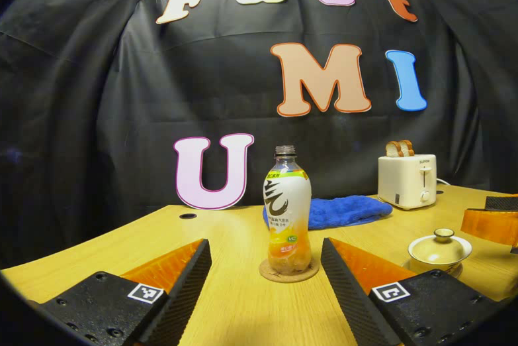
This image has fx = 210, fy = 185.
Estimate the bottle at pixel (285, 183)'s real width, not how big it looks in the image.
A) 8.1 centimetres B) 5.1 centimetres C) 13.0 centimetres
B)
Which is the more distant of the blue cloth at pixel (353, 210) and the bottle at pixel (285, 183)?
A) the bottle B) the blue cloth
B)
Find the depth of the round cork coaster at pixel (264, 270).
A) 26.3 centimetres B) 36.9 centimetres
A)
